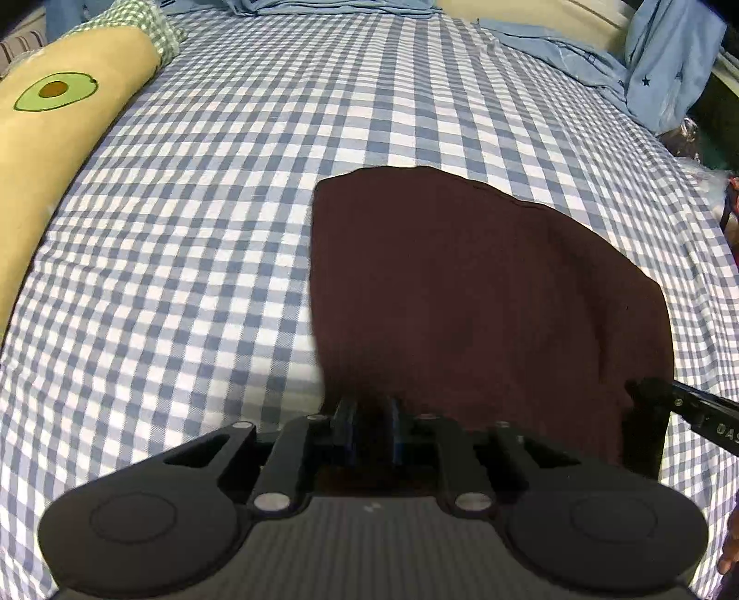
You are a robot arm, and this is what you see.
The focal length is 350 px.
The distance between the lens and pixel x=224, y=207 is 30.9 centimetres.
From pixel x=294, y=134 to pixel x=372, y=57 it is 29.2 centimetres.
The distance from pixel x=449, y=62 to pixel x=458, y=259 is 55.9 centimetres.
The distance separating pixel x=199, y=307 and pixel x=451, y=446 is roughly 25.2 centimetres.
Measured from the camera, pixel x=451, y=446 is 8.1 centimetres away.
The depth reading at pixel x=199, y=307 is 26.5 centimetres.
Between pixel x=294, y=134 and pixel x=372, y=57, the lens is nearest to pixel x=294, y=134.
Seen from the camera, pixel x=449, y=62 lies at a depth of 52.6 centimetres.
